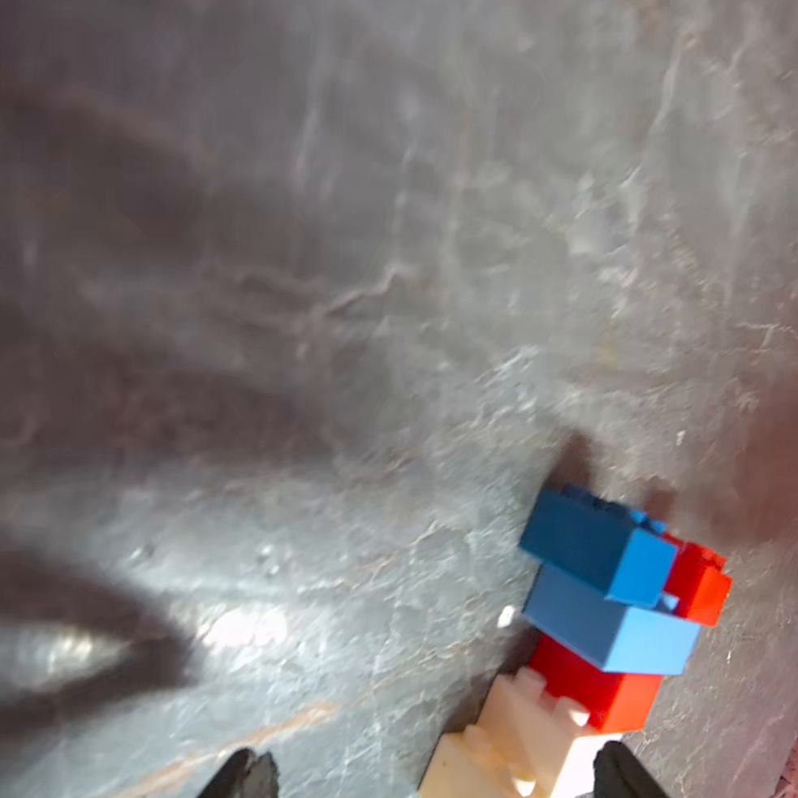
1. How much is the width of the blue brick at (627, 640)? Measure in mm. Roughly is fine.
~18 millimetres
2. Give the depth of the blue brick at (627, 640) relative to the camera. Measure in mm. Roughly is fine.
~159 millimetres
